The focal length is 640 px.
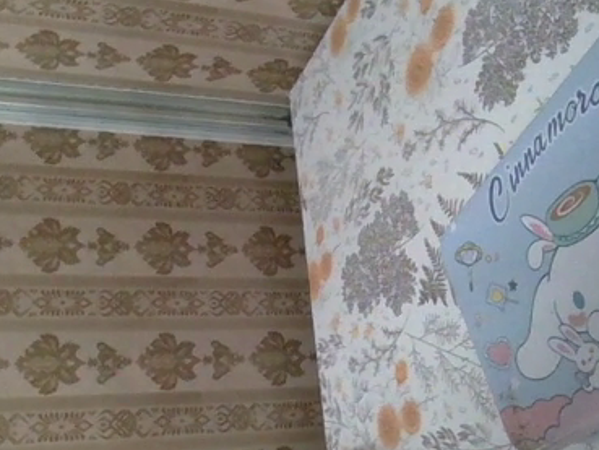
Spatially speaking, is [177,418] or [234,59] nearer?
[177,418]

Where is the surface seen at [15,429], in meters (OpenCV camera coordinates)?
(-0.307, 0.220, 0.649)

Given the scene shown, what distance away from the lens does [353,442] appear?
618mm

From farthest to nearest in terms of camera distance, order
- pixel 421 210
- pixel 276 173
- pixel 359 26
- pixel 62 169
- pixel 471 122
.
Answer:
pixel 276 173, pixel 62 169, pixel 359 26, pixel 421 210, pixel 471 122

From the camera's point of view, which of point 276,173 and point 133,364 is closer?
point 133,364

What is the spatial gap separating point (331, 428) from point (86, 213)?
0.389 m

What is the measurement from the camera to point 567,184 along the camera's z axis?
0.279 meters

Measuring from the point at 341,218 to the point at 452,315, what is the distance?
0.219 meters

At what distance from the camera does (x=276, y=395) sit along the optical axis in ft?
2.507

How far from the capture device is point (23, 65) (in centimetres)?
75.0

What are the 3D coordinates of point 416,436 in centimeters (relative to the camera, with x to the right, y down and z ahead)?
(9.6, 17.3, 51.1)

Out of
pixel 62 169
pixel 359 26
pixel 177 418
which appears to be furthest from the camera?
pixel 62 169

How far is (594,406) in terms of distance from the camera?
0.256m

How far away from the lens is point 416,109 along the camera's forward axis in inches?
21.32

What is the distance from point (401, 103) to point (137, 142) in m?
0.398

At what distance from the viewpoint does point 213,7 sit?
2.294 ft

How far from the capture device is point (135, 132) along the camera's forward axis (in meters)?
0.830

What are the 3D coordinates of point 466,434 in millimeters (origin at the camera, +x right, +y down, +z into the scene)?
(120, 150, 450)

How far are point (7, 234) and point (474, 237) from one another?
0.583 m

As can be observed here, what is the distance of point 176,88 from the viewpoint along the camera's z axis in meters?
0.829

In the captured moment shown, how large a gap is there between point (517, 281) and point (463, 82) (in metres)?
0.222

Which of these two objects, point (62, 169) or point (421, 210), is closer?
point (421, 210)

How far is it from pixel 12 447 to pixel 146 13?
0.489 metres
